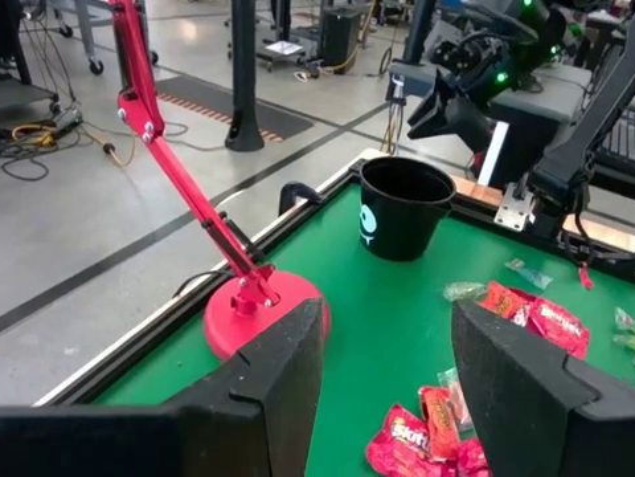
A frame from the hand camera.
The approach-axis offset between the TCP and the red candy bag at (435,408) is 10 inches.
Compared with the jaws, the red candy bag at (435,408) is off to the right.
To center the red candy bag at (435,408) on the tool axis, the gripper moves 3 inches to the right and 10 inches down.
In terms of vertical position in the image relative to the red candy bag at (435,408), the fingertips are further up.
